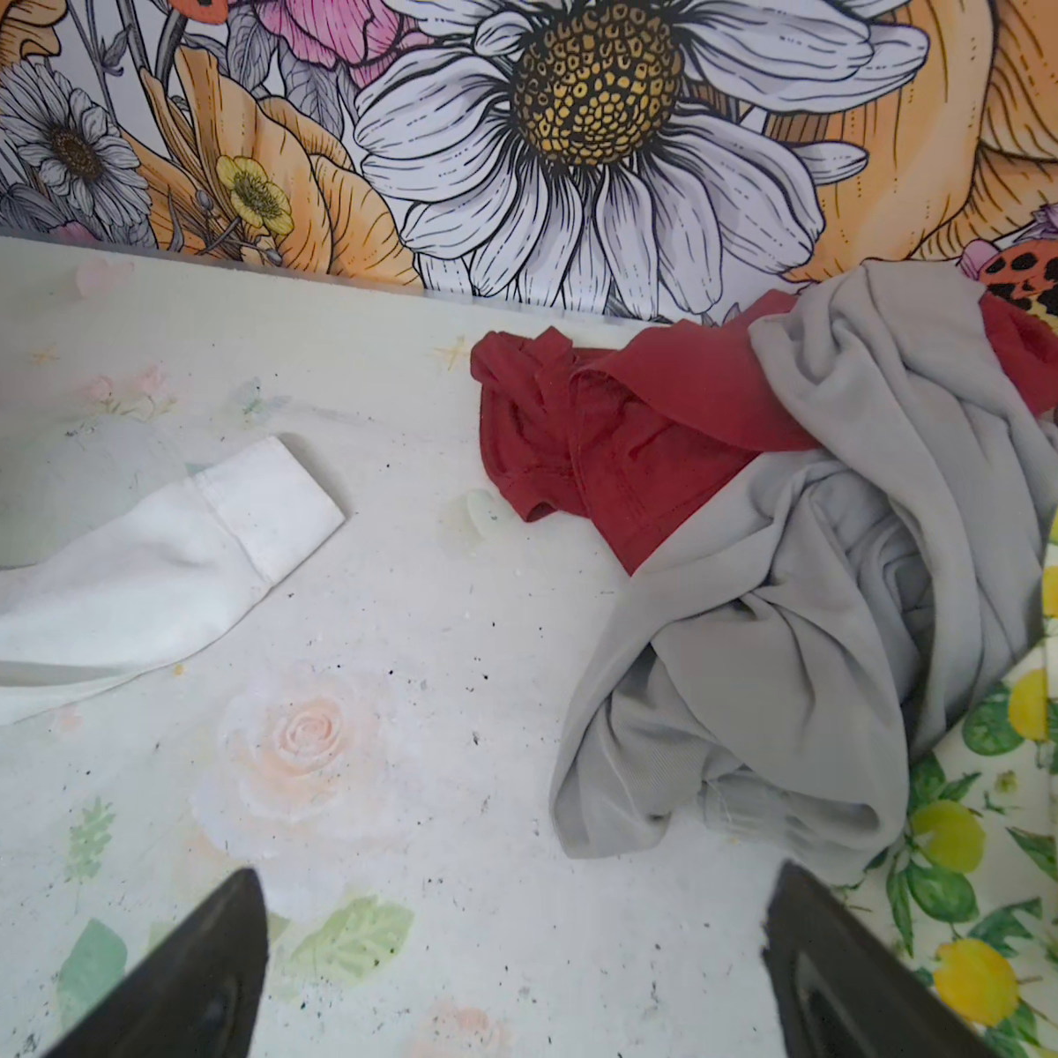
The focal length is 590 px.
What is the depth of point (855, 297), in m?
0.311
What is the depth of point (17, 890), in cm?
28.0
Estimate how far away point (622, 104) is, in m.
0.352
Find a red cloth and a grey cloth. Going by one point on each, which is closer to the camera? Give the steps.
Red cloth: pixel (617, 435), depth ≈ 34.8 cm
Grey cloth: pixel (782, 663), depth ≈ 22.2 cm
Depths: 22.2 < 34.8
Closer to the camera: grey cloth
